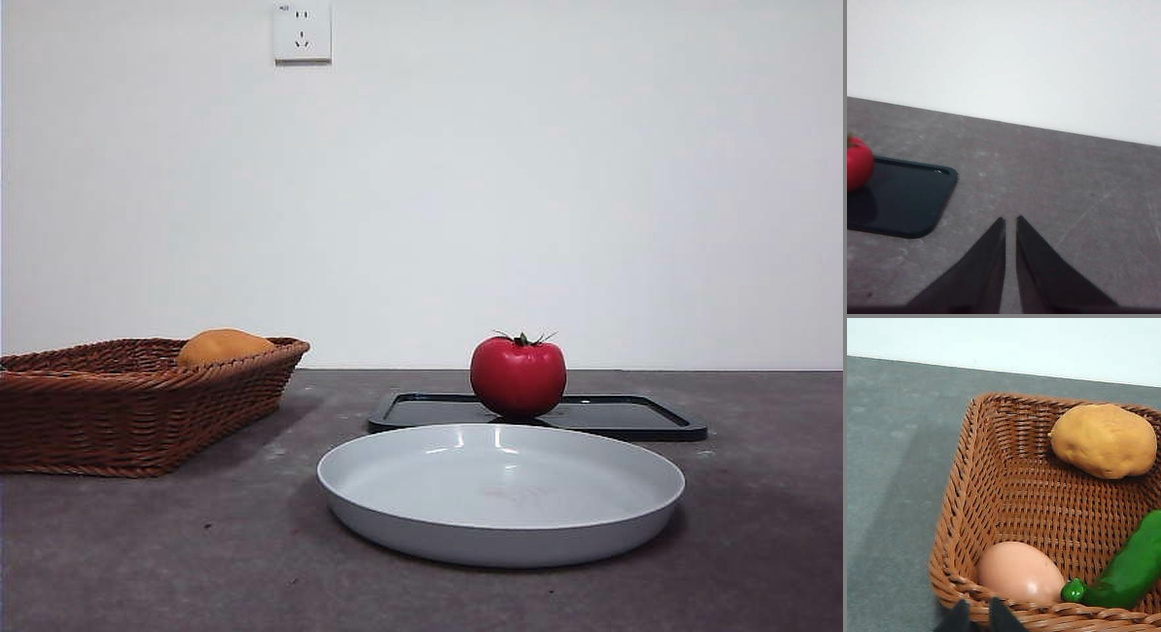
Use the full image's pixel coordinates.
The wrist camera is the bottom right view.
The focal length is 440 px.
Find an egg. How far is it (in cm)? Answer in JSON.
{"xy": [1019, 572], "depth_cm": 24.1}
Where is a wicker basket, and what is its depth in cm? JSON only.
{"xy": [997, 482], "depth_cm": 37.7}
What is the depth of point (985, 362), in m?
0.711
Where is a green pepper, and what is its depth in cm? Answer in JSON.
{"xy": [1138, 558], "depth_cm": 27.3}
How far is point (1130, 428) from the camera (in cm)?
37.5
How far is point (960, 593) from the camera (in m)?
0.205
